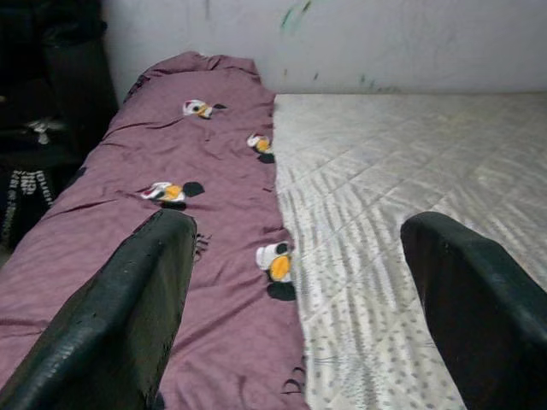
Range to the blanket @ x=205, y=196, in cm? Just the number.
76
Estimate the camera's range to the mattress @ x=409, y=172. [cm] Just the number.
88
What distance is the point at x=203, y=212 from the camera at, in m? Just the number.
0.71
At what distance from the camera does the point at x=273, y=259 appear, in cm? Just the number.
58
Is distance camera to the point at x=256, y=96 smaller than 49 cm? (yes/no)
No
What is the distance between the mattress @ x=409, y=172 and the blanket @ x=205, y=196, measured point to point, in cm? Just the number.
51
